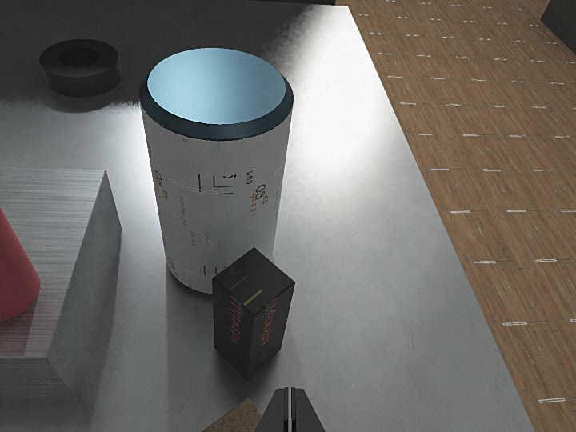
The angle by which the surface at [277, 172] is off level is 89 degrees.
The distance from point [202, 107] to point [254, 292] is 7.8 cm.
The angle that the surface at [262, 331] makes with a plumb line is 0 degrees.
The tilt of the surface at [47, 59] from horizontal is 0 degrees.
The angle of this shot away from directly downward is 42 degrees.
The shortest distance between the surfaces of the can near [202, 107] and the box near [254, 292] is 1.7 cm.
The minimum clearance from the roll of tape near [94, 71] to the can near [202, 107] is 16.3 cm.
